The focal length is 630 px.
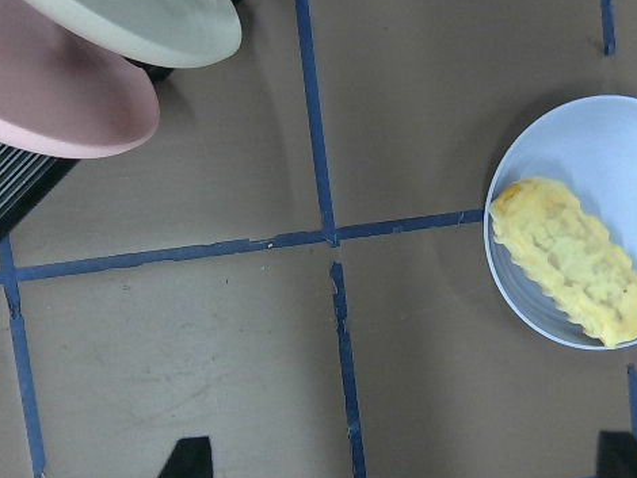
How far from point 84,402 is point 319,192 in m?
0.243

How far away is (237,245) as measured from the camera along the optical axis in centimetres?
49.8

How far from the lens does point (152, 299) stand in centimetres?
49.9

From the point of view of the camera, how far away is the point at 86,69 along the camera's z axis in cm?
42.4

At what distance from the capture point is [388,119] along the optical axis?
49.3 cm

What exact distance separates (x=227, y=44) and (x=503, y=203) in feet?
0.758

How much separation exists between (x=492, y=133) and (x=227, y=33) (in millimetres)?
223

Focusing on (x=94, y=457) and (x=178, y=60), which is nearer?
(x=178, y=60)

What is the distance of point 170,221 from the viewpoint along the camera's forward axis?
49.2cm

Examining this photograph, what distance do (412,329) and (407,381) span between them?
4.3 cm

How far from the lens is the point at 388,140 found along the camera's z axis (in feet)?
1.625

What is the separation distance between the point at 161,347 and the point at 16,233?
0.447 feet

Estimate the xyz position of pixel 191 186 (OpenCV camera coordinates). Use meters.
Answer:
(-0.096, -0.040, 0.489)

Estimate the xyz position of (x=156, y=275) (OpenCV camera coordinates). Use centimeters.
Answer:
(-12.4, 2.8, 49.7)

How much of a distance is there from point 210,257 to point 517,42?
0.295 meters

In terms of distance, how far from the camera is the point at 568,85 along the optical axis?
49.9 cm

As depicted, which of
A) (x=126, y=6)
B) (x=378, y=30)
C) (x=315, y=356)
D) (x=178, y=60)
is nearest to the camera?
(x=178, y=60)

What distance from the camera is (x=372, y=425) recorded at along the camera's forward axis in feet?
1.721

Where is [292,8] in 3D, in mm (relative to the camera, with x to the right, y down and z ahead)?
(-20, -174, 476)

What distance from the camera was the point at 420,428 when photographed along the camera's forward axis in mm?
528

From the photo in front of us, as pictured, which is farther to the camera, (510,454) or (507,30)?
(510,454)

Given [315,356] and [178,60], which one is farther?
[315,356]

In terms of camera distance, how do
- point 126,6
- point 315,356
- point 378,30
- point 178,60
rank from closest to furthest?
point 178,60, point 126,6, point 378,30, point 315,356
